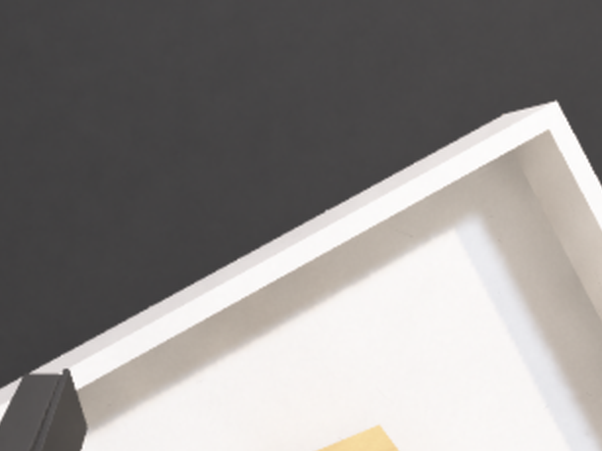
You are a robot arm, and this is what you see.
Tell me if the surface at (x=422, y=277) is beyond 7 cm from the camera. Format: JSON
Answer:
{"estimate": true}
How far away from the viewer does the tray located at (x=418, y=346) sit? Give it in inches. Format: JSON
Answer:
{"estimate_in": 5.9}
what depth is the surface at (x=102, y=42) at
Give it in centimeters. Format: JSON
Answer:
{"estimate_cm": 14.0}
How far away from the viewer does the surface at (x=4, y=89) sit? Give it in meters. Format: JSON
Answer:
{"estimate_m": 0.137}
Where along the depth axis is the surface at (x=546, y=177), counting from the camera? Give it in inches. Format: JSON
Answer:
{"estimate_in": 5.6}
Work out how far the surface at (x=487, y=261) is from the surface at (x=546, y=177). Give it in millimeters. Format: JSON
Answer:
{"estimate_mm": 23}
